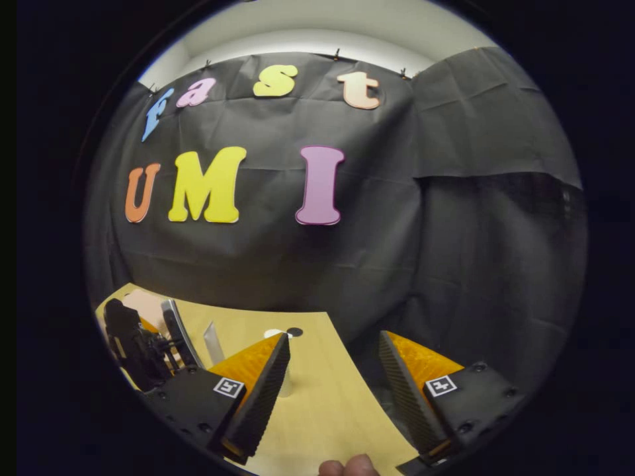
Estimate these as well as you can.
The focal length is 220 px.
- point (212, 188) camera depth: 0.747 meters
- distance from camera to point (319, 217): 0.805 meters
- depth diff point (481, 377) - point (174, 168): -0.673 meters
